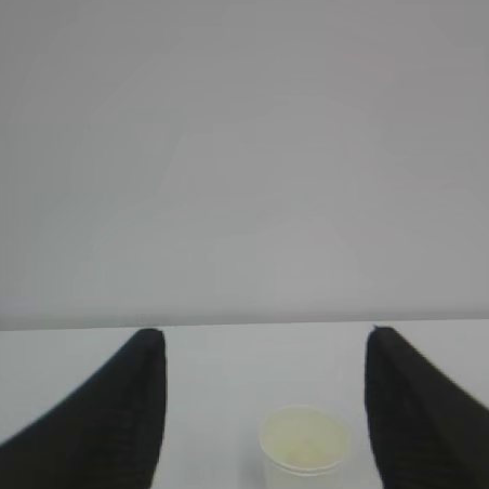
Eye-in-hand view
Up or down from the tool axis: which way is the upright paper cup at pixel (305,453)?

It's down.

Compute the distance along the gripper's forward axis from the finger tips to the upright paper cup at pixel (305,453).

26.8 centimeters.

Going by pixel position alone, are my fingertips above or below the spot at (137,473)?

In the image, the fingertips are above the spot at (137,473).

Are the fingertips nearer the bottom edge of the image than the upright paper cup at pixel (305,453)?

No.

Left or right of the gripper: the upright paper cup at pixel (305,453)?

Right, I think.

